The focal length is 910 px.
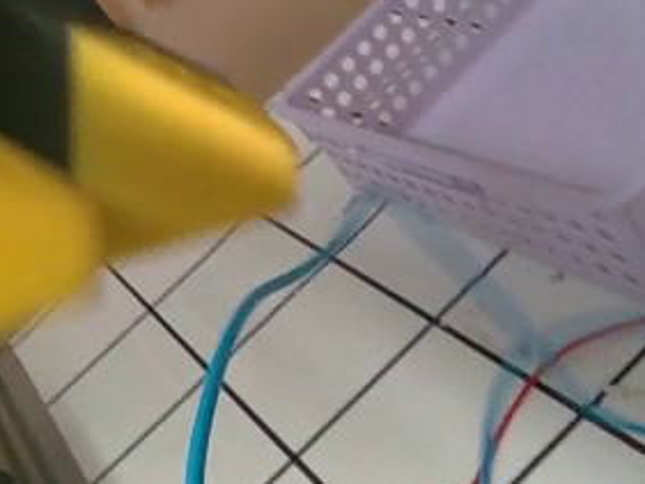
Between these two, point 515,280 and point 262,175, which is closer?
point 262,175

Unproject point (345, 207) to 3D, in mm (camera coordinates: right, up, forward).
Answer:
(13, 22, 583)

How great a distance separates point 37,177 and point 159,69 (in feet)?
0.282

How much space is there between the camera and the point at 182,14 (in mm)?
757

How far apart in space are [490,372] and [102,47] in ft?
0.956

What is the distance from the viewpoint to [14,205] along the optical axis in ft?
0.366

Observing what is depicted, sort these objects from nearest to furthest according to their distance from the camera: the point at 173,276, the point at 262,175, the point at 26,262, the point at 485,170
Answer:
the point at 26,262 < the point at 262,175 < the point at 485,170 < the point at 173,276

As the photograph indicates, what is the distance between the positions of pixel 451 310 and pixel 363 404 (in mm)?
66

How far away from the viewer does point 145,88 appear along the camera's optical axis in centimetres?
19.2

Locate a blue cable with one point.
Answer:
(216,379)

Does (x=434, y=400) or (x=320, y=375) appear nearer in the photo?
(x=434, y=400)

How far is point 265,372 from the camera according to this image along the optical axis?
1.688ft

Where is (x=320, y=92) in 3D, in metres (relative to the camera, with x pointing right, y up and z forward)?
(-0.003, 0.091, 0.560)

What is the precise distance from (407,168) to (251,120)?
0.937 ft

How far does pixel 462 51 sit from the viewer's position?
0.609m

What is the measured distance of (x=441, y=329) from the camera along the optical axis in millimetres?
471

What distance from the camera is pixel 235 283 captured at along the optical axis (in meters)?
0.587

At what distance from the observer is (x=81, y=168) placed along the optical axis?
0.660 ft
